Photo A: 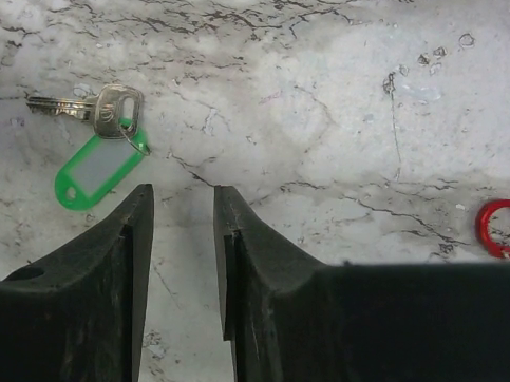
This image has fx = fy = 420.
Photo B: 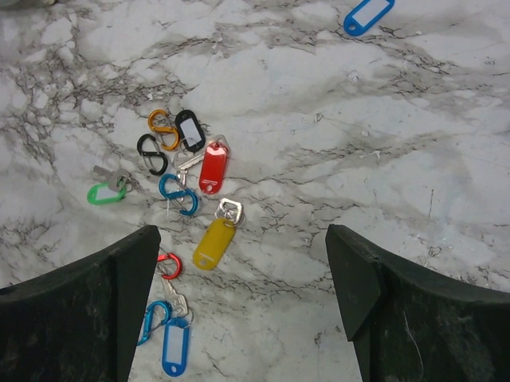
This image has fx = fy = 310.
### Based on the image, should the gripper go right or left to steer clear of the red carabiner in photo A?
left

